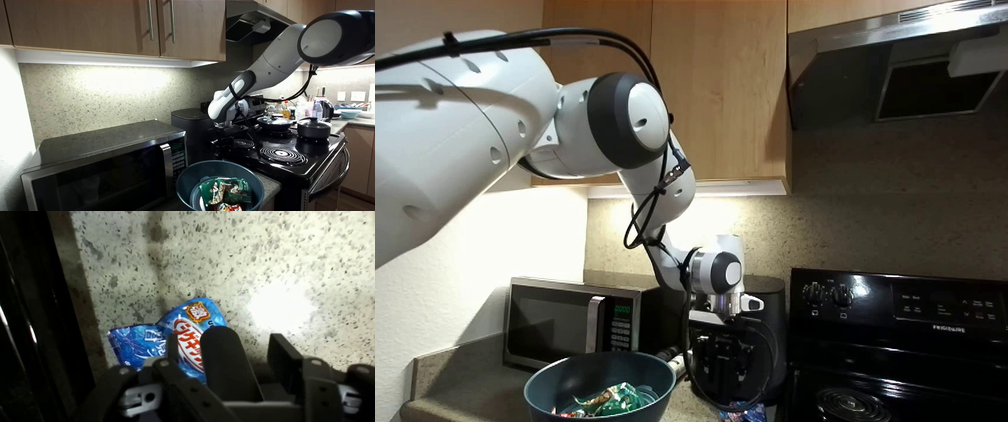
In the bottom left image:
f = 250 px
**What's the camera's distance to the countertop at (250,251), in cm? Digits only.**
22.6

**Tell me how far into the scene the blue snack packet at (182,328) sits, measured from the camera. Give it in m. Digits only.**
0.234

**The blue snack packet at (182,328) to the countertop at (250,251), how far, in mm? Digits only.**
91

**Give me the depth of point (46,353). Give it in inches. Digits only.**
7.8

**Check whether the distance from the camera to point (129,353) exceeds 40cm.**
no

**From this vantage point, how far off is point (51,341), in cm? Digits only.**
20.7

